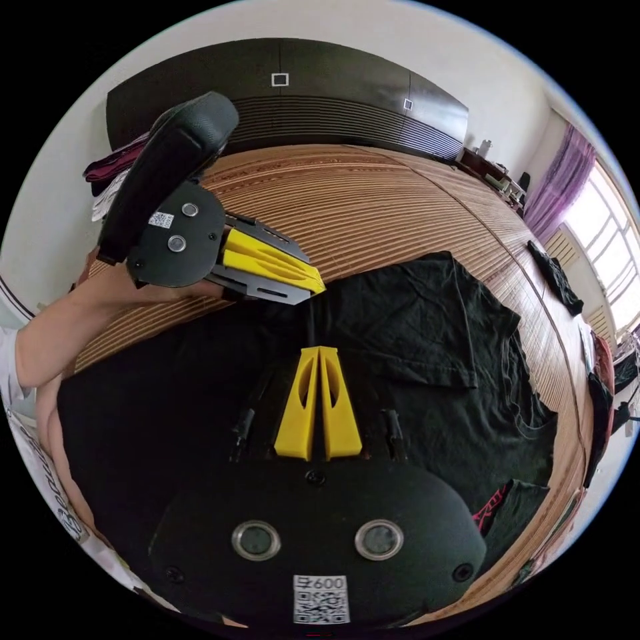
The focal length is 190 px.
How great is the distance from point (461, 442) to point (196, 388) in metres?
0.355

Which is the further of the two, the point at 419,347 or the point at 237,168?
the point at 237,168

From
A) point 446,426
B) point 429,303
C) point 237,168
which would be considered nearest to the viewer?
point 446,426

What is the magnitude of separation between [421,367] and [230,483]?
24.2 centimetres

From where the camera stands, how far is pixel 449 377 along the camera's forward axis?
21.6 cm

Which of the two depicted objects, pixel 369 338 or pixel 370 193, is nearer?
pixel 369 338

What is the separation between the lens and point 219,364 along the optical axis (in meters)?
0.206

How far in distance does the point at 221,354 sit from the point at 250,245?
13.3cm

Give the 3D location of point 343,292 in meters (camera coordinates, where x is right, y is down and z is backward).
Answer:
(0.036, -0.048, -0.257)

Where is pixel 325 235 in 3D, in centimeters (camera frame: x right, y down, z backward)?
(1.6, -16.4, -31.3)

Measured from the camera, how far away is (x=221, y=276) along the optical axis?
0.145m

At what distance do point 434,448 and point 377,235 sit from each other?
36.3 centimetres

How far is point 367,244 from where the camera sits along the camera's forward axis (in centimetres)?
31.1

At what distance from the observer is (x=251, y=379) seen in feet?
0.666

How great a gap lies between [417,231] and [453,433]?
391 millimetres

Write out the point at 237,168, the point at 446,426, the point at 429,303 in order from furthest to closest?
the point at 237,168
the point at 429,303
the point at 446,426

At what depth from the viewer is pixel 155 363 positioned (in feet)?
0.643

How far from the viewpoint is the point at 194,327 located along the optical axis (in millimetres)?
221

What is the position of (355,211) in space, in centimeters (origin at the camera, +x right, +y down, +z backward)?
(8.2, -24.6, -35.3)

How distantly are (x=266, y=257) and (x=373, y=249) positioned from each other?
21.0 centimetres

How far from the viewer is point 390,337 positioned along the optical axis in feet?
0.769

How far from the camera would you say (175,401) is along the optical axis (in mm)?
181

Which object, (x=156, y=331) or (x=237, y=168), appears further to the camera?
(x=237, y=168)
